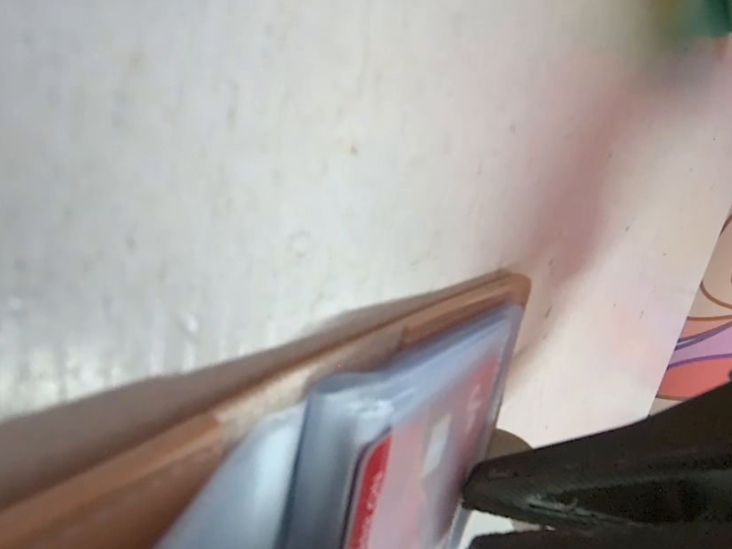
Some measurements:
From the look of it, pixel x=351, y=491 is 82 millimeters from the camera.
The estimated depth of pixel x=586, y=347 from the camera is 253 millimeters.
The camera is separated from pixel x=508, y=548 by 120 millimeters.
As for pixel x=412, y=458 and pixel x=262, y=234, the farther away is pixel x=412, y=458.
The straight-line distance between pixel x=351, y=491 and pixel x=262, y=234 is 37 millimeters.
The distance between the lens and pixel x=460, y=38 is 87 millimeters.
The camera sees pixel x=332, y=400 at a depth of 81 millimeters.
